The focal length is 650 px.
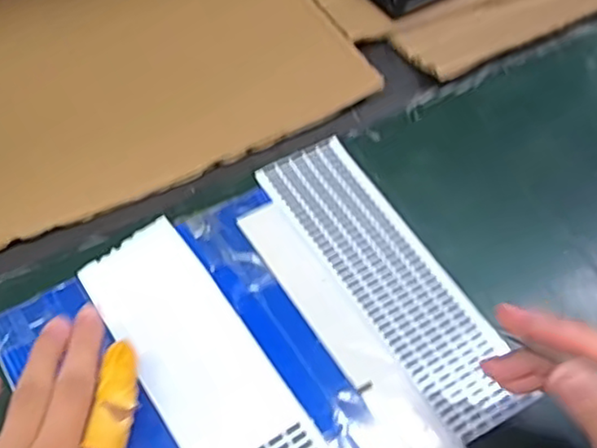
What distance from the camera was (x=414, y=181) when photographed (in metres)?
0.45

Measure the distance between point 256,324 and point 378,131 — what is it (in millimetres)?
180

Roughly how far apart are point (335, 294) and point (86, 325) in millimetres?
155

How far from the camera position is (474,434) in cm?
36.8

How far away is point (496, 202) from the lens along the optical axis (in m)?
0.46

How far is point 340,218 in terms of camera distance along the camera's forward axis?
425 millimetres

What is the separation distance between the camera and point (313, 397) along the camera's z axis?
346 mm

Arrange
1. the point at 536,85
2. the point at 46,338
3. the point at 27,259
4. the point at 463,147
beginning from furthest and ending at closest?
the point at 536,85 → the point at 463,147 → the point at 27,259 → the point at 46,338

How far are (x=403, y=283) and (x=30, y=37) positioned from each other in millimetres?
352

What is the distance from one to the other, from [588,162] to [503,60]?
10.3cm

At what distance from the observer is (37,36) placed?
0.51 metres

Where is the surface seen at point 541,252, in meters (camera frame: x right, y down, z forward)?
(0.148, 0.020, 0.442)

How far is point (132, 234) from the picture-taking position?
1.237ft

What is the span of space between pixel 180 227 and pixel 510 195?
222 mm

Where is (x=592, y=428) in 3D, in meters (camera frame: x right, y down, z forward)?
(0.126, 0.091, 0.308)

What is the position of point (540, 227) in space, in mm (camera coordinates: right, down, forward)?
(151, 4, 454)

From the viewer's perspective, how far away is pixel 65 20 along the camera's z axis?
1.714 feet

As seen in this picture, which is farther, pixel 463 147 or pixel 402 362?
pixel 463 147

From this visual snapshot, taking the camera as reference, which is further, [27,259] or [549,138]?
[549,138]

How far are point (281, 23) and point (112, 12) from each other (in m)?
0.14

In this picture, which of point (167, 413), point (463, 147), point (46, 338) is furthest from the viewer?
point (463, 147)

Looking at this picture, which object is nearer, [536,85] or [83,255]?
[83,255]

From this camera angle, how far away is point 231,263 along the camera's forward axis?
0.38m
